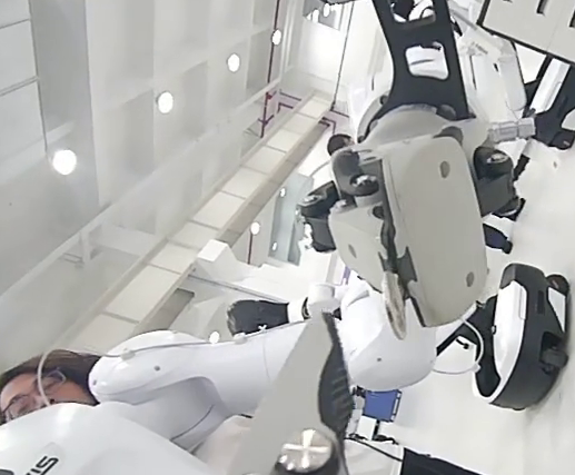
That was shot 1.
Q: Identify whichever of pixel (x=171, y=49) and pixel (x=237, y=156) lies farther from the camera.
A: Pixel (x=237, y=156).
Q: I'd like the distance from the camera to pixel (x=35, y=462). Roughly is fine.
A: 0.4 m.
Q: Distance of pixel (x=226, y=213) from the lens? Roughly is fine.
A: 6.7 m.
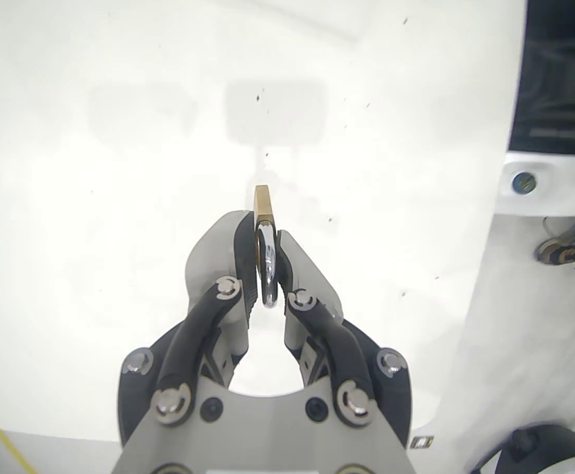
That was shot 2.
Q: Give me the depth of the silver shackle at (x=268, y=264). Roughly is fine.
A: 0.1 m.
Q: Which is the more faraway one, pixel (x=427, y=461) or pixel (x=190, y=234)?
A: Pixel (x=427, y=461).
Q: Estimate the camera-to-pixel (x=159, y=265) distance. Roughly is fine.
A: 0.2 m.
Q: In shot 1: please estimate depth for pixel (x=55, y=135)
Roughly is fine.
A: 5.0 m.
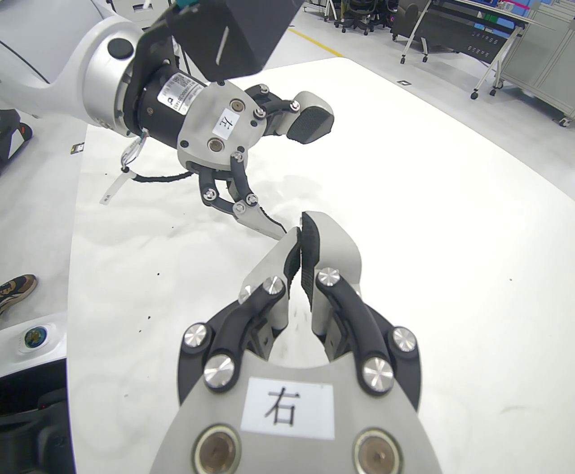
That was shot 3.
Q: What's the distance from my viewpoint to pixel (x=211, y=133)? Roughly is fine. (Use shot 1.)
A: 6.8 m.
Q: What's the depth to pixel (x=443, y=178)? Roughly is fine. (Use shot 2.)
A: 0.2 m.
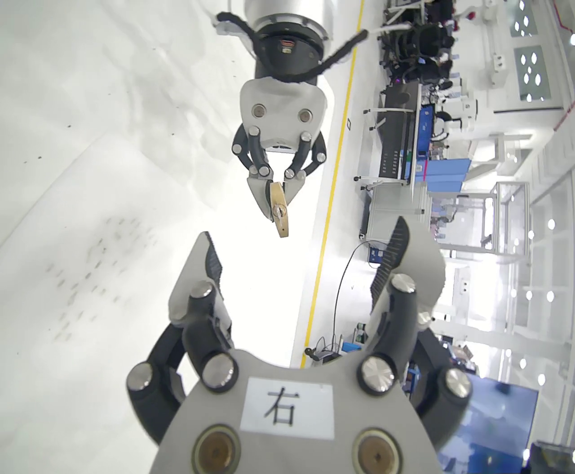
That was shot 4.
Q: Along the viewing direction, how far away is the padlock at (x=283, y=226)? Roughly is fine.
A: 0.2 m.
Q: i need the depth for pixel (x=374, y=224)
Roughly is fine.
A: 3.3 m.
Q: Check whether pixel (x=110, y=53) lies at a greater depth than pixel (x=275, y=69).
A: Yep.
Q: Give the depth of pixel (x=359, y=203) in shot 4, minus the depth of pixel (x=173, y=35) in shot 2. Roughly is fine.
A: 3.2 m.
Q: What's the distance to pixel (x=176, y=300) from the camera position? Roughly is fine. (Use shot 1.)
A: 6.1 m.
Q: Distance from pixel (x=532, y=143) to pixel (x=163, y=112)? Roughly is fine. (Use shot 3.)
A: 2.6 m.
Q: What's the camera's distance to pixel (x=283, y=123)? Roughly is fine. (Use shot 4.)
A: 0.2 m.
